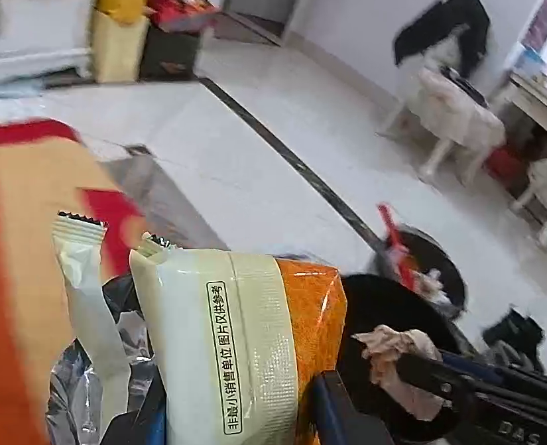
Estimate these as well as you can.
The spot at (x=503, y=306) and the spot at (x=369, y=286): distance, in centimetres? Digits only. 133.8
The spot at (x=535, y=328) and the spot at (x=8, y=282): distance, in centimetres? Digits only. 141.9
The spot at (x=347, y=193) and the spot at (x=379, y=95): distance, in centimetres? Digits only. 149.3
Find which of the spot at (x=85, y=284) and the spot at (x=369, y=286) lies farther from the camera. spot at (x=369, y=286)
